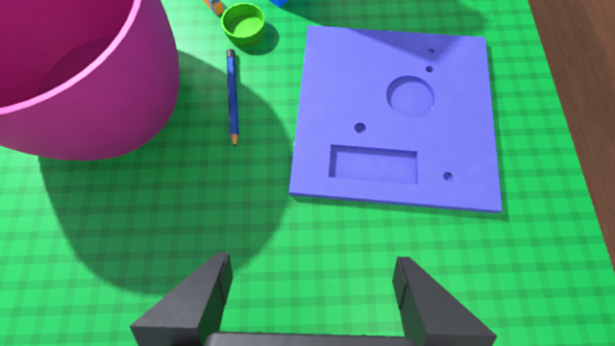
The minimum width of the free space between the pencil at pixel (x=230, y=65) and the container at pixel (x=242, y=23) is 8 mm.
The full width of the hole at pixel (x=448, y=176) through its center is 8 mm.
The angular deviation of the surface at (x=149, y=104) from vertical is 8 deg.
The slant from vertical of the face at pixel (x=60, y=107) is 0 deg.
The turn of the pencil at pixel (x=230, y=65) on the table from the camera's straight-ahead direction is 5 deg.
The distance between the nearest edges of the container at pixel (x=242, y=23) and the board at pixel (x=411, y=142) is 43 mm.
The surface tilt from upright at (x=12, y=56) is 16 deg.
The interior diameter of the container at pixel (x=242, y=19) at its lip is 40 mm.
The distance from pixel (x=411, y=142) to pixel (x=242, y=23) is 210 mm.
